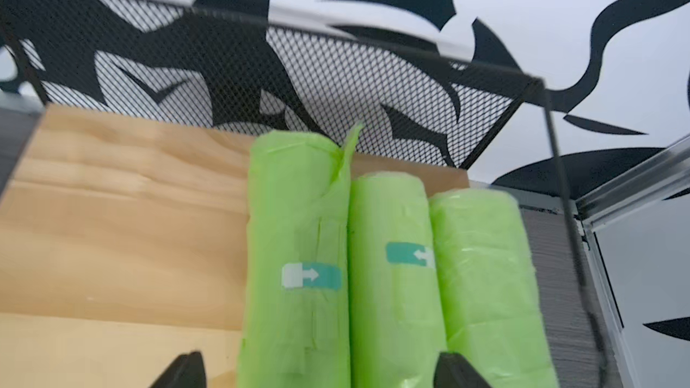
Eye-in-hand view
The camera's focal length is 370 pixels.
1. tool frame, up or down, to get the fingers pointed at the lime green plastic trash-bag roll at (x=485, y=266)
down
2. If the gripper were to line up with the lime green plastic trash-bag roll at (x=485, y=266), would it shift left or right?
right
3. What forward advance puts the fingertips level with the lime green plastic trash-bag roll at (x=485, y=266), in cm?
8.0 centimeters
